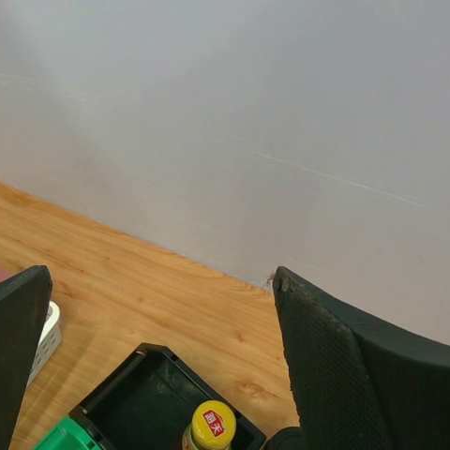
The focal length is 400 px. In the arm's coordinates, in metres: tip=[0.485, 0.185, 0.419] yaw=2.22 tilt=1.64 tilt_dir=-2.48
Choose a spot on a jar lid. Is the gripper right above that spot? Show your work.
Jar lid: pixel (214, 417)
Where the gripper would land: below the picture
Gap right in the picture ≈ 0.048 m
Gap up in the picture ≈ 0.018 m
Picture right, in the arm's axes = (cos(yaw), sin(yaw)) = (cos(2.22), sin(2.22)) = (-0.605, 0.797)
Picture up, in the arm's axes = (-sin(yaw), cos(yaw)) = (-0.797, -0.605)
Move = gap right × picture right + gap up × picture up = 0.048 × (-0.605, 0.797) + 0.018 × (-0.797, -0.605) = (-0.043, 0.027) m
Target = tip + move = (0.485, 0.185) + (-0.043, 0.027) = (0.442, 0.212) m
Length of the move = √((-0.043)² + 0.027²) = 0.051 m
Lined up (within 0.02 m)? 0.051 ≥ 0.02, so no
